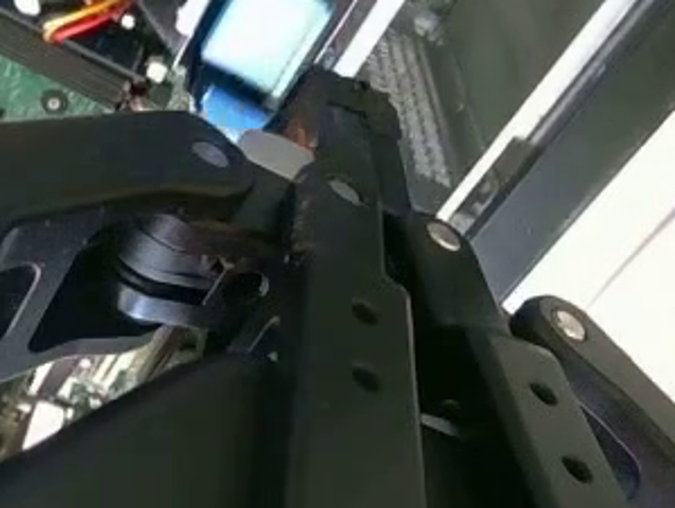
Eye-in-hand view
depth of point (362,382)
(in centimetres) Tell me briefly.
Roughly 8.5 centimetres from the viewpoint.
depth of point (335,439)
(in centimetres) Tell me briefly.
Roughly 7.4 centimetres from the viewpoint.
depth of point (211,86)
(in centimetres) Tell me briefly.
Roughly 21.4 centimetres from the viewpoint.
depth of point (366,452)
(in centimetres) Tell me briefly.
Roughly 7.5 centimetres from the viewpoint.
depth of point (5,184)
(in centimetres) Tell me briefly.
Roughly 8.7 centimetres from the viewpoint.
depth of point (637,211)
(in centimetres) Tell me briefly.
Roughly 43.4 centimetres from the viewpoint.
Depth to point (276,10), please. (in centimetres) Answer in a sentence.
That's 20.4 centimetres.
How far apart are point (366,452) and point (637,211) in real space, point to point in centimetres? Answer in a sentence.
I get 38.7 centimetres.
